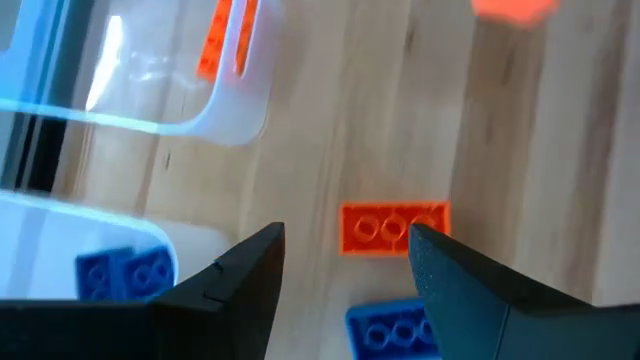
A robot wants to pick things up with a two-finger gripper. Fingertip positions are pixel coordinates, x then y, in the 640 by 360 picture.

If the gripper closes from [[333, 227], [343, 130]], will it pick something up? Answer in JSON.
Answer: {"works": false, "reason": "finger_hits_object"}

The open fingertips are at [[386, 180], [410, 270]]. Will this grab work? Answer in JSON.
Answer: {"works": true}

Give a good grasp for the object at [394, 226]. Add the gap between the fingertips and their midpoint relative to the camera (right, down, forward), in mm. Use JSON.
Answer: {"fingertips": [[392, 186], [394, 270]], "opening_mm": 53, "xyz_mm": [46, 29, 210]}

